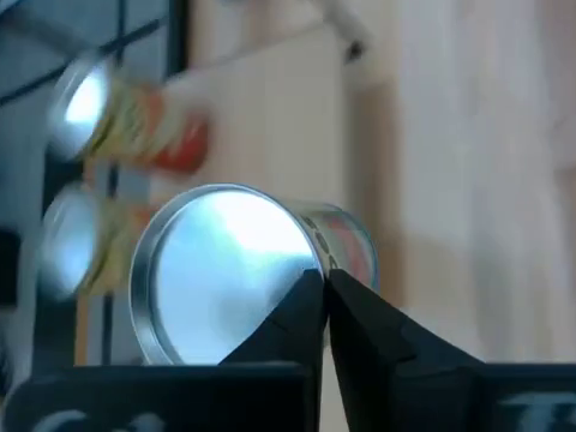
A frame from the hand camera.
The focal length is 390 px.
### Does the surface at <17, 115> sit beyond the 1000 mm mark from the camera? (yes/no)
Yes

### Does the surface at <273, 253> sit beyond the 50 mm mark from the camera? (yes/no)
Yes

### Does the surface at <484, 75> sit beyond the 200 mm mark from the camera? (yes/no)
Yes

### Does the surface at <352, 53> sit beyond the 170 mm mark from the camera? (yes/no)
Yes

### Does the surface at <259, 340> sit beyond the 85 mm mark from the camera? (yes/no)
No

